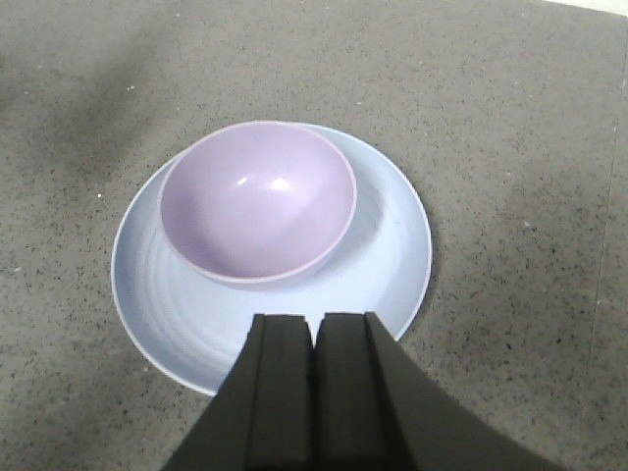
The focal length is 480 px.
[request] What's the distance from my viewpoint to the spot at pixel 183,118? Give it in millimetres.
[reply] about 449 millimetres
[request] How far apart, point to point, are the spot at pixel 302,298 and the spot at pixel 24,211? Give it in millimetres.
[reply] about 242 millimetres
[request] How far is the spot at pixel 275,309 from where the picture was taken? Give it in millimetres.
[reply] about 332 millimetres
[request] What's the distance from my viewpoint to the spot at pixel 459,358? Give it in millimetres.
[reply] about 317 millimetres
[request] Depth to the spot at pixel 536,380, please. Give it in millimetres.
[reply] about 308 millimetres
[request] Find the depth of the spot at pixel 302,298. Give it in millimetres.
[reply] about 337 millimetres
